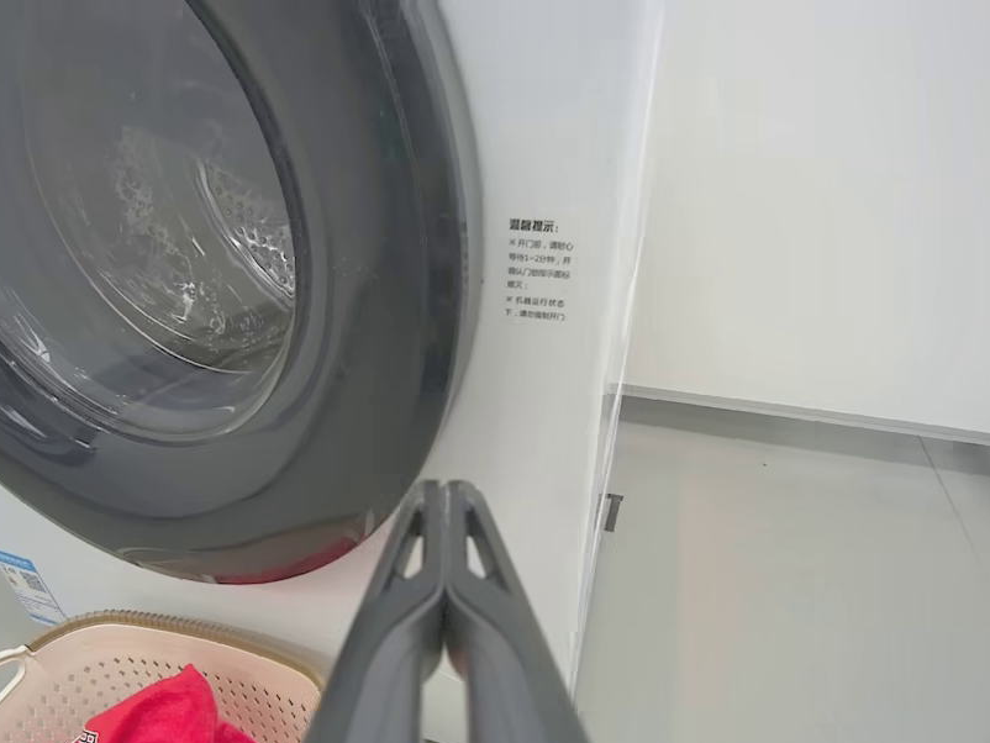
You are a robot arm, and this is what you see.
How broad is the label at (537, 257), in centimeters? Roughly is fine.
3 centimeters.

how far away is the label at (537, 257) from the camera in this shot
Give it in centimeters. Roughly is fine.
26 centimeters.

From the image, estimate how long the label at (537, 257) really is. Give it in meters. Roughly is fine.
0.05 meters.

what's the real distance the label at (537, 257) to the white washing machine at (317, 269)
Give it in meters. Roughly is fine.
0.09 meters.

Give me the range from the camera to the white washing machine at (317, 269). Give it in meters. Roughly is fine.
0.26 meters.

